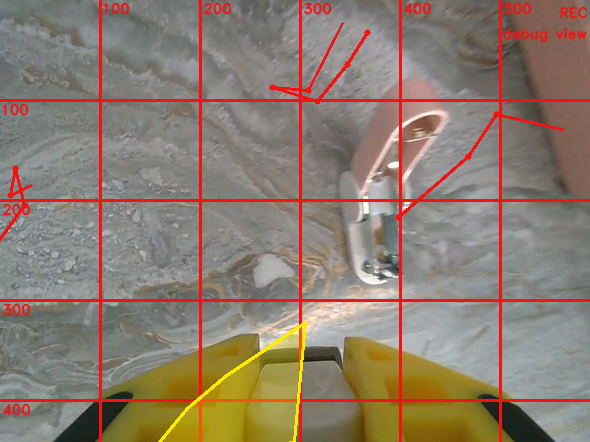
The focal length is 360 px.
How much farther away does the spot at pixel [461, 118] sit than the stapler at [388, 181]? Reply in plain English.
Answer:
Relative to the stapler at [388, 181], the spot at pixel [461, 118] is further back by 27 mm.
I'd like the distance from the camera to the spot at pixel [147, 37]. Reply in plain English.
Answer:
The spot at pixel [147, 37] lies at roughly 158 mm from the camera.
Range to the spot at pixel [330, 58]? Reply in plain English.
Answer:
The spot at pixel [330, 58] is at a depth of 179 mm.
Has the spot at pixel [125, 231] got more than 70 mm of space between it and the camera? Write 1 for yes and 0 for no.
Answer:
1
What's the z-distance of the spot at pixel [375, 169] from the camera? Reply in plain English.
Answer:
In this image, the depth of the spot at pixel [375, 169] is roughly 154 mm.
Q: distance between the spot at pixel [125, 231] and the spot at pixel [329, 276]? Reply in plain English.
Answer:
As the crow flies, the spot at pixel [125, 231] to the spot at pixel [329, 276] is 108 mm.
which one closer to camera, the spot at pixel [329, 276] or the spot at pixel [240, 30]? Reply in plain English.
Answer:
In this photo, of the spot at pixel [329, 276] and the spot at pixel [240, 30], the one closer to the camera is the spot at pixel [240, 30].
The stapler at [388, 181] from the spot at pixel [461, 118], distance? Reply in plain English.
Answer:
The real-world distance between the stapler at [388, 181] and the spot at pixel [461, 118] is approximately 67 mm.
